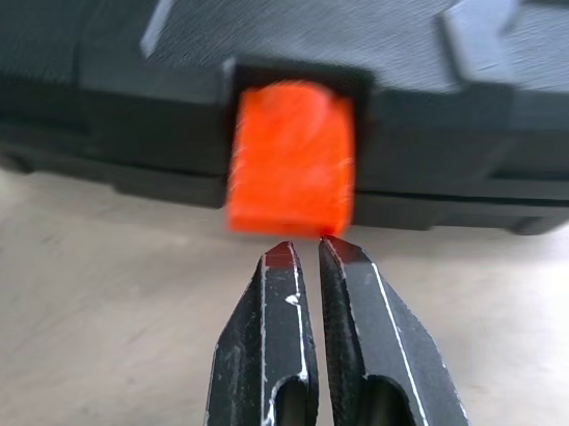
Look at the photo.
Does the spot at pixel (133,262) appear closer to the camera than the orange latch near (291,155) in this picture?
no
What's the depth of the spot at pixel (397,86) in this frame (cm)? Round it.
10 cm
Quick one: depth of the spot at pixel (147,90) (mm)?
97 mm
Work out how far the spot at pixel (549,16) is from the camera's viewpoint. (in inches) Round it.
5 in
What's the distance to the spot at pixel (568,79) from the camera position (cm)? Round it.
11 cm
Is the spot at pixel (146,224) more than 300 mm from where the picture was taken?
no
